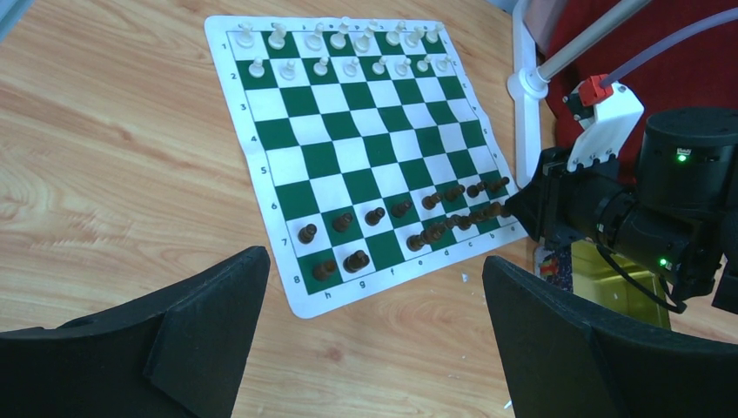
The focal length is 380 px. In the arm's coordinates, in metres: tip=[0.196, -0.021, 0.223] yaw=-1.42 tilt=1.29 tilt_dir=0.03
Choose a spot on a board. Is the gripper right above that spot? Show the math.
Board: at (359, 143)
Spot straight below the gripper: (279, 318)
Gap right in the image ≈ 0.065 m
Gap up in the image ≈ 0.196 m
Image right, in the arm's axes = (cos(yaw), sin(yaw)) = (cos(-1.42), sin(-1.42)) = (0.150, -0.989)
Image up, in the arm's axes = (-sin(yaw), cos(yaw)) = (0.989, 0.150)
Move = gap right × image right + gap up × image up = 0.065 × (0.150, -0.989) + 0.196 × (0.989, 0.150) = (0.204, -0.035) m
Goal = tip + move = (0.196, -0.021) + (0.204, -0.035) = (0.400, -0.056) m
Length of the move = √(0.204² + (-0.035)²) = 0.207 m
Lined up (within 0.02 m)? 0.207 ≥ 0.02, so no
